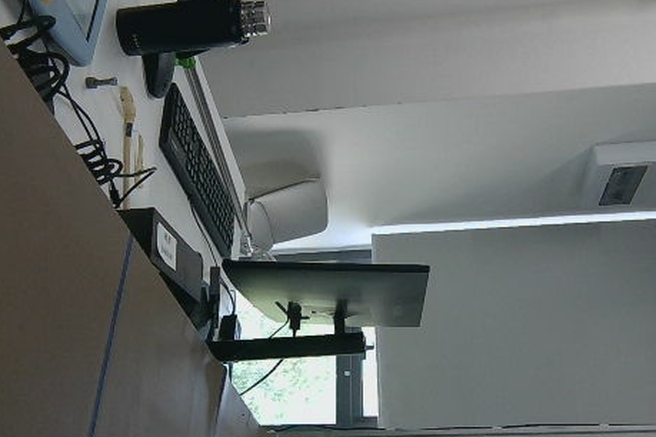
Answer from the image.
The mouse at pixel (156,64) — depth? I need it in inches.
43.2 in.
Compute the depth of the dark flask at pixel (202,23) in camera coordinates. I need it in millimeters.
984 mm.
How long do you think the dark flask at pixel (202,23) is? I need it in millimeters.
228 mm.
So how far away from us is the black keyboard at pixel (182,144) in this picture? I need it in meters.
1.223 m.
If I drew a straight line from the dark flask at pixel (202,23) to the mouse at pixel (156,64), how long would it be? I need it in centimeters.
14.8 cm.
